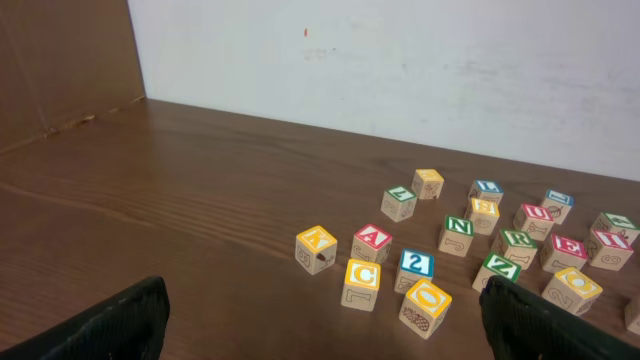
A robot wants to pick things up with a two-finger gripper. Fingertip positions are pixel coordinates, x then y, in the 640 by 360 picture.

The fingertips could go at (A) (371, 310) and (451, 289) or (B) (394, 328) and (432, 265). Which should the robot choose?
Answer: B

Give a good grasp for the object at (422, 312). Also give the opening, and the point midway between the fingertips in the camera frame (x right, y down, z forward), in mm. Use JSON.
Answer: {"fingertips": [[382, 271], [457, 325]], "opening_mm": 79, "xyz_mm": [86, 106, 295]}

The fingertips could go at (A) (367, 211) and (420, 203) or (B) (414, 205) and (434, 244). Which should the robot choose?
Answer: A

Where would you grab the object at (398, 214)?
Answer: [[378, 219], [418, 203]]

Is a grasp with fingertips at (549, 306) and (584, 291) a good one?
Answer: Yes

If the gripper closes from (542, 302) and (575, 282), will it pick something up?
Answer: Yes

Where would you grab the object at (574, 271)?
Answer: [[544, 281], [592, 318]]

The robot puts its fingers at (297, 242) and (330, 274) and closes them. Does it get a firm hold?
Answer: Yes

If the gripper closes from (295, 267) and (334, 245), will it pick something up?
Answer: Yes

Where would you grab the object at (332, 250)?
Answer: [[289, 272], [342, 244]]

